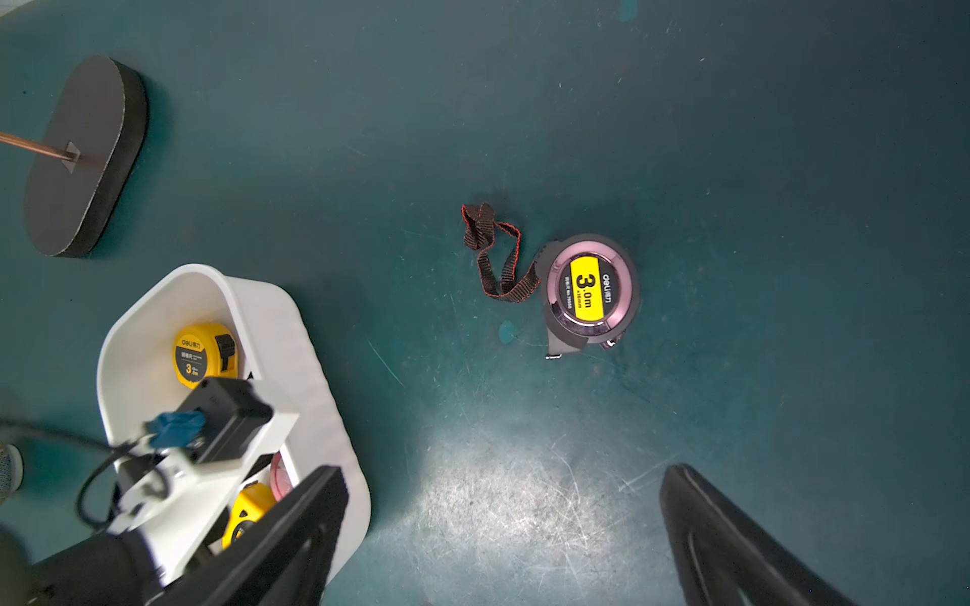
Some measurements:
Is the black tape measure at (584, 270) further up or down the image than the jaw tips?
up

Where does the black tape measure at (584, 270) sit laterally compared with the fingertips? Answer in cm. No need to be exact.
5 centimetres to the right

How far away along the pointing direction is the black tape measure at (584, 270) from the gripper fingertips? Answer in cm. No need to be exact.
approx. 12 centimetres

